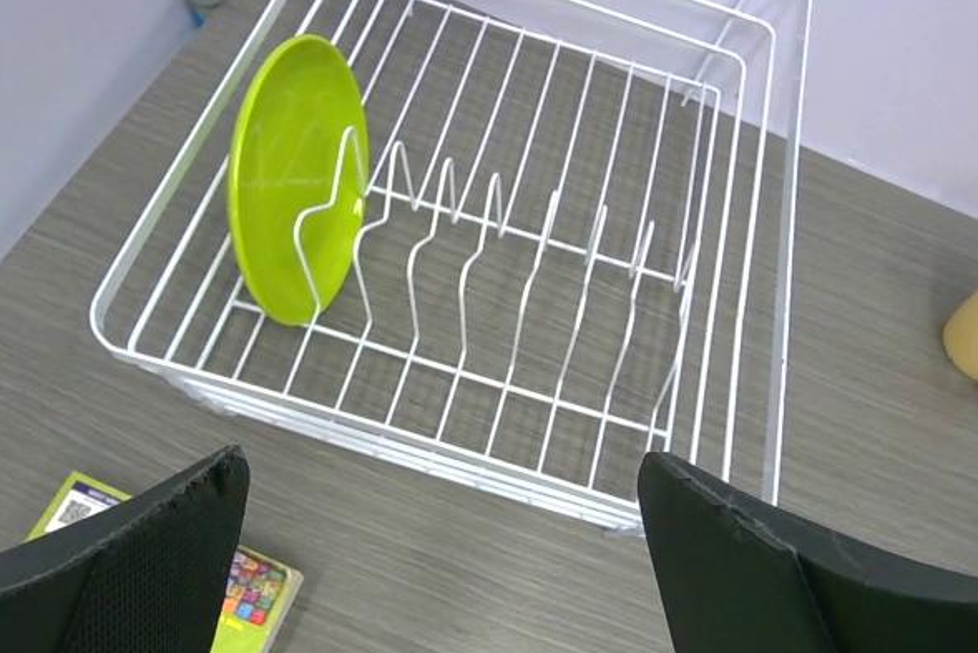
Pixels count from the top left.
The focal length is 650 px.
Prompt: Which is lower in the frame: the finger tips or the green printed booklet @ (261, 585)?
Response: the green printed booklet @ (261, 585)

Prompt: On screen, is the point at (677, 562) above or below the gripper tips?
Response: below

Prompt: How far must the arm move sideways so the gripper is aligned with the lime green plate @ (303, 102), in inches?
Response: 3.1 in left

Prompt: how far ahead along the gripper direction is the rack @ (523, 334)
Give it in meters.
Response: 0.216 m

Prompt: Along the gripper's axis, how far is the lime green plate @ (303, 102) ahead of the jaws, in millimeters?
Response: 245 mm

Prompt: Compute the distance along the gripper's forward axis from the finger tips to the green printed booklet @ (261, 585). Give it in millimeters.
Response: 48 mm

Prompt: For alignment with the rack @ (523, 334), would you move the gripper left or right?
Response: right

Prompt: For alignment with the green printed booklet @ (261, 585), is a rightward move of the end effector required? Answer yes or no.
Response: no

